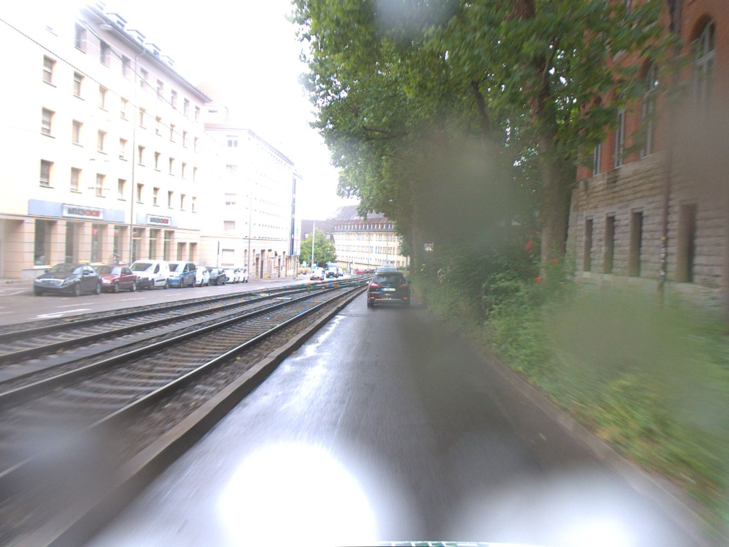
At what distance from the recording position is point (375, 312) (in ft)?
87.5

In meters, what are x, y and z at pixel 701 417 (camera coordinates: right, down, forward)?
(2.10, 0.86, 4.51)

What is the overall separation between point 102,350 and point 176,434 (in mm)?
7818

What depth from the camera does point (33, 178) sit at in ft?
133

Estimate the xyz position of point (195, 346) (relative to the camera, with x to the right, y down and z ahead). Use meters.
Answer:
(-3.43, 1.41, 15.11)

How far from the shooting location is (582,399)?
7.06 m

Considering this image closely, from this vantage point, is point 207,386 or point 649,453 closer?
point 649,453

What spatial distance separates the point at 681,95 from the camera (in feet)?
36.0

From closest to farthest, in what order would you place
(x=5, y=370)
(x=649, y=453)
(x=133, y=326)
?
(x=649, y=453) → (x=5, y=370) → (x=133, y=326)

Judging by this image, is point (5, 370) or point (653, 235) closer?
point (5, 370)

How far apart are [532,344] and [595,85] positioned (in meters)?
4.48

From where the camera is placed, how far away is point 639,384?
605 centimetres

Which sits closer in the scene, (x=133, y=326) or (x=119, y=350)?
(x=119, y=350)

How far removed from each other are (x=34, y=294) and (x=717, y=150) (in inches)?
1161

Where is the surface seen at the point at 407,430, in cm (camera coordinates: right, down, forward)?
(42, 146, 720)

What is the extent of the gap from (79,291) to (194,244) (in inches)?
1565

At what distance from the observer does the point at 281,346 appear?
48.1 feet

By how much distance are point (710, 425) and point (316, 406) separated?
474cm

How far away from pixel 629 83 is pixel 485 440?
6.97 metres

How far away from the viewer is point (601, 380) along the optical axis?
6661mm

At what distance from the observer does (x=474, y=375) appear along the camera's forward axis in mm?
10995

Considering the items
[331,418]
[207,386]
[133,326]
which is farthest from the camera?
[133,326]

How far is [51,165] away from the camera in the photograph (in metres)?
43.1
